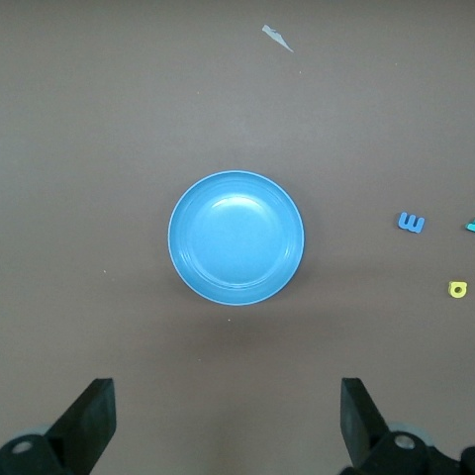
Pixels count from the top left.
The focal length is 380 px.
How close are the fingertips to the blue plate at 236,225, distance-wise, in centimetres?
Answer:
About 41.7 cm.
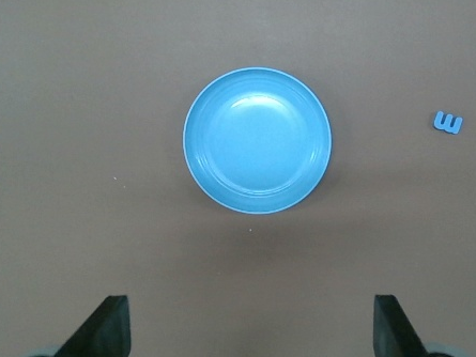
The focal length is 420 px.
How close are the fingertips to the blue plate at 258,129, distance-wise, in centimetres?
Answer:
About 41.4 cm.
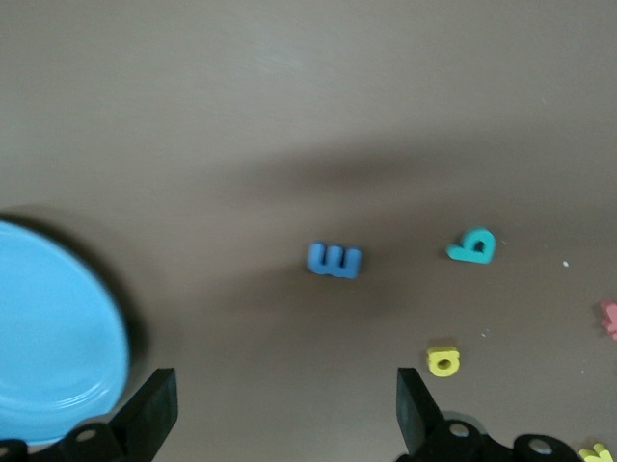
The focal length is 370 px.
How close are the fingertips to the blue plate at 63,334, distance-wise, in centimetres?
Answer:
About 23.4 cm.
